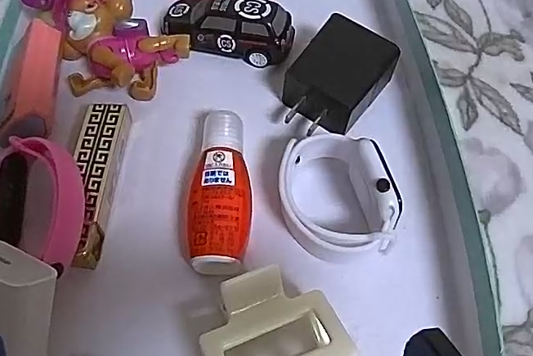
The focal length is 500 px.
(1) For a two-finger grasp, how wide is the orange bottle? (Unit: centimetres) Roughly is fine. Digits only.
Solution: 3
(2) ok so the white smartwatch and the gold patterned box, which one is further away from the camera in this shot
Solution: gold patterned box
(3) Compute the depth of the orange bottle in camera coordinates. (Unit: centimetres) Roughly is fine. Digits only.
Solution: 21
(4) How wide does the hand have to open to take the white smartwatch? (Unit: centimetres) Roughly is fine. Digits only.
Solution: 5
